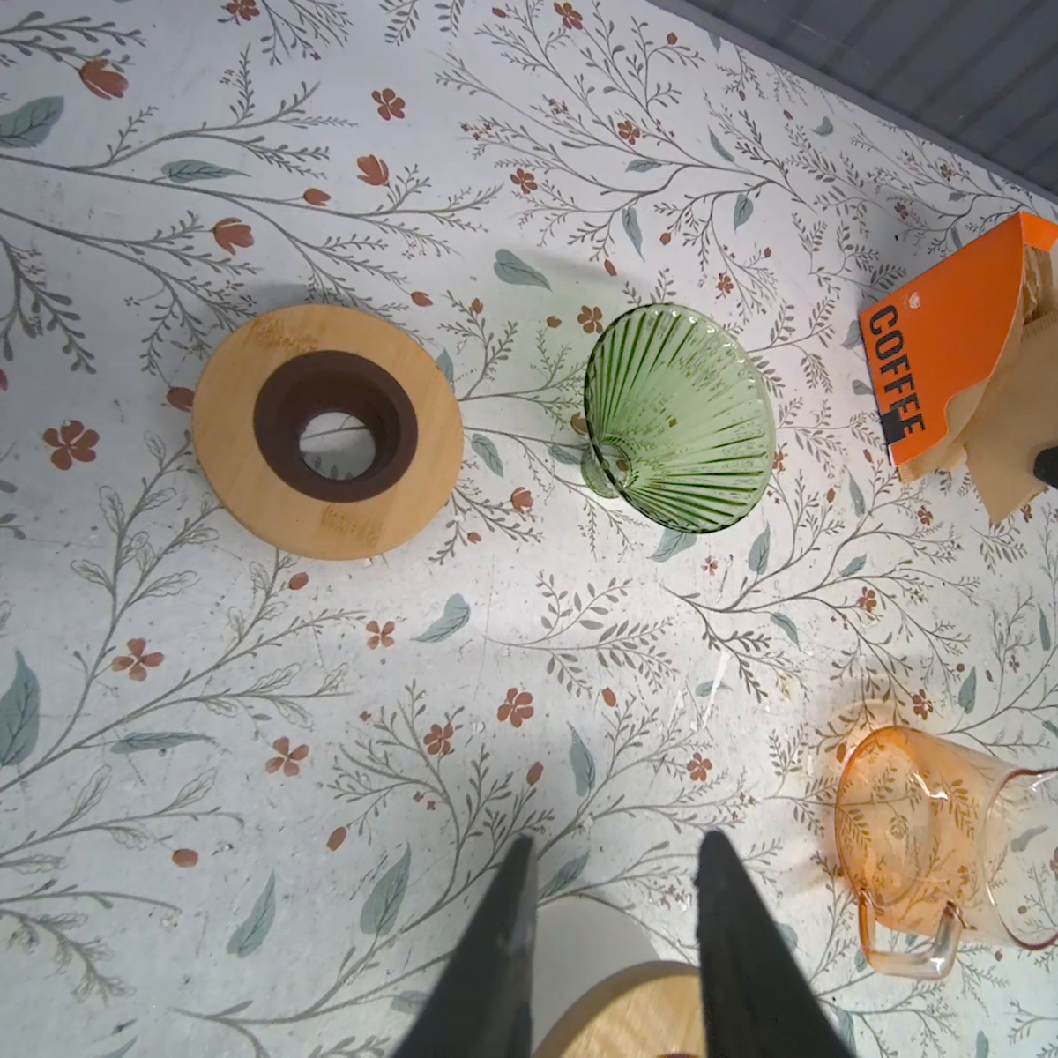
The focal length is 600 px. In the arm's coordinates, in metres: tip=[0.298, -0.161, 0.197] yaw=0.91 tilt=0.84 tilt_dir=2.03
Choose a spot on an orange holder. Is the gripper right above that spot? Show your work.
Orange holder: pixel (952, 358)
Spot straight below the gripper: (421, 771)
Error right in the picture ≈ 0.302 m
Error up in the picture ≈ 0.224 m
Picture right, in the arm's axes = (cos(yaw), sin(yaw)) = (cos(0.91), sin(0.91)) = (0.614, 0.790)
Picture up, in the arm's axes = (-sin(yaw), cos(yaw)) = (-0.790, 0.614)
Move = error right × picture right + error up × picture up = 0.302 × (0.614, 0.790) + 0.224 × (-0.790, 0.614) = (0.008, 0.376) m
Target = tip + move = (0.298, -0.161) + (0.008, 0.376) = (0.306, 0.215) m
Length of the move = √(0.008² + 0.376²) = 0.376 m
Lined up (within 0.02 m)? 0.376 ≥ 0.02, so no
